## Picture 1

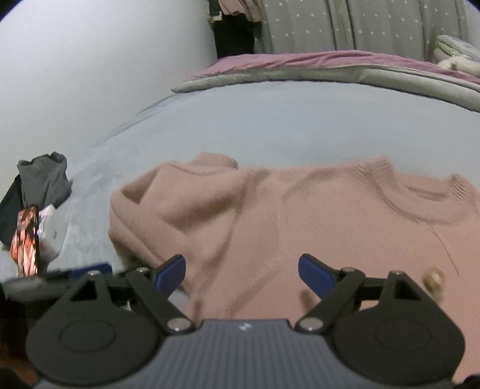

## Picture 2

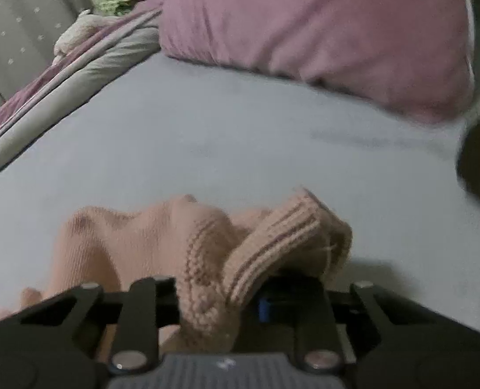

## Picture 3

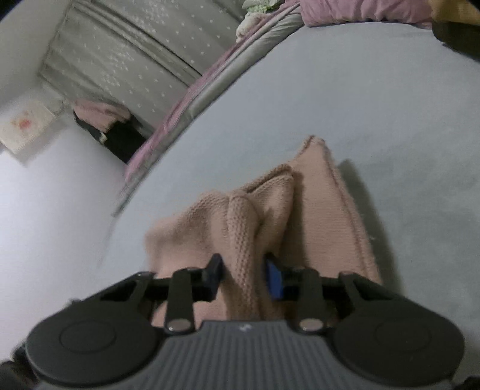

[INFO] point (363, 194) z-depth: 190 mm.
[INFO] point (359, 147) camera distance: 220 mm.
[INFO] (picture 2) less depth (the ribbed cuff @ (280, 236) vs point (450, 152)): The ribbed cuff @ (280, 236).
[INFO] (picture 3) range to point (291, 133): 335 mm.
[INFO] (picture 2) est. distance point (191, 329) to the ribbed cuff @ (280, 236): 39 mm.
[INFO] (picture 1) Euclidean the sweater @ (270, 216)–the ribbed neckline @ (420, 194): 187 mm.
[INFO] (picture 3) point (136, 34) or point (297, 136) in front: Point (297, 136).
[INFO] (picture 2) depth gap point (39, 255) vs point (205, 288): 228 mm.
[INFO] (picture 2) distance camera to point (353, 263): 174 mm.
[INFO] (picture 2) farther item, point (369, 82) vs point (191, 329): Point (369, 82).
